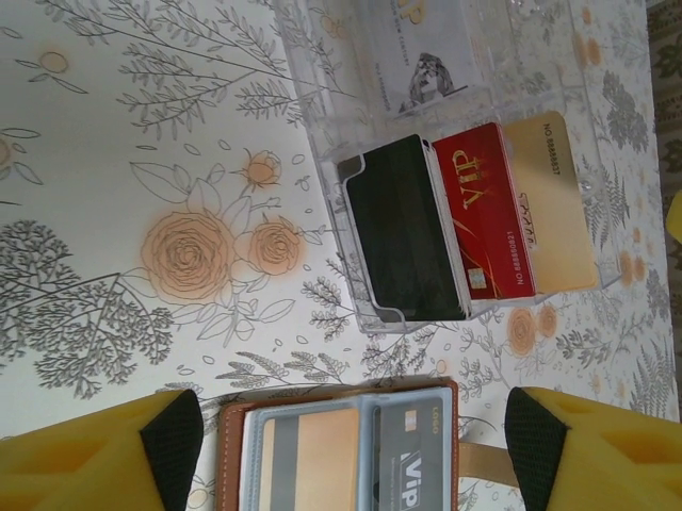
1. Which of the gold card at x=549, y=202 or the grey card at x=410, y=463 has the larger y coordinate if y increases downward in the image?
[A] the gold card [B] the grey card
[B]
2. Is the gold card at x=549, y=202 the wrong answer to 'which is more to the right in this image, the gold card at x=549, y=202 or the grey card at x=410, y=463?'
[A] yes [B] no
[B]
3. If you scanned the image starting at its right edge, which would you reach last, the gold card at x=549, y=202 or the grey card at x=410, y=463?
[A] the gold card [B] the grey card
[B]
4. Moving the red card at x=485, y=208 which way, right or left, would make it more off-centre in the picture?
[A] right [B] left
[A]
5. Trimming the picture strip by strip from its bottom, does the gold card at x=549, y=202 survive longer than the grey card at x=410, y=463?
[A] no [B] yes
[B]
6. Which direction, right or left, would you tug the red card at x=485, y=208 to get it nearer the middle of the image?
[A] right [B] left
[B]
